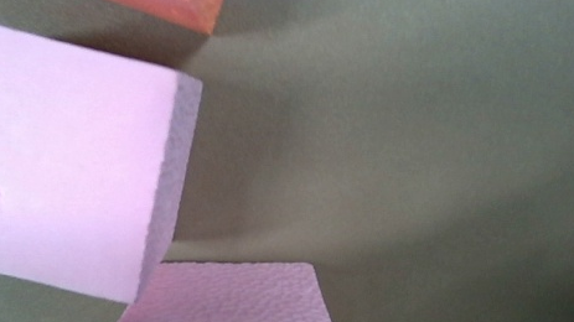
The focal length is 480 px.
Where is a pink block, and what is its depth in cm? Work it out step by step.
Position in the image: (47, 147)
Edge pixels: (6, 274), (60, 43)
Span in pixels = √((60 - 6)² + (274 - 43)²) = 237 px
True span ≈ 5.8 cm
Depth = focal length × true span / span in pixels = 480 × 5.8 / 237 = 11.7 cm
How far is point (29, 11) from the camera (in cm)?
16.3
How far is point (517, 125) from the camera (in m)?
0.171
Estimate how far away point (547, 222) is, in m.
0.179
